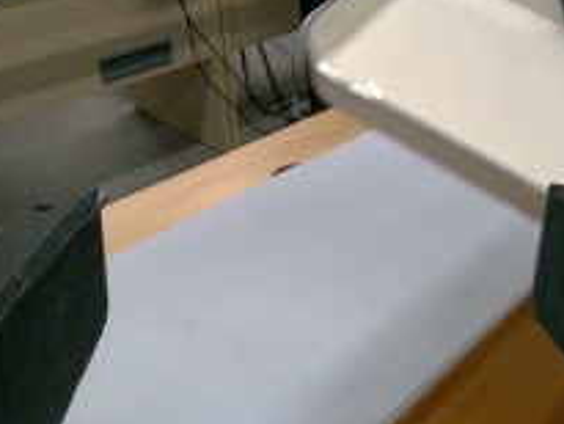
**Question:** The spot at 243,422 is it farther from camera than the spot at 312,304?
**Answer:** No

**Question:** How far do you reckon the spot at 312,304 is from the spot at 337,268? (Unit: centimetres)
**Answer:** Between the spot at 312,304 and the spot at 337,268, the distance is 3.9 centimetres.

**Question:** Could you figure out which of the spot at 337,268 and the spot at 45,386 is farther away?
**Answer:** Measured from the camera, the farther of the spot at 337,268 and the spot at 45,386 is the spot at 337,268.

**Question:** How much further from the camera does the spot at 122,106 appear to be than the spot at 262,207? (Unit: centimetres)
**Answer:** Taking the spot at 262,207 as the reference, the spot at 122,106 is farther away by 174.5 centimetres.

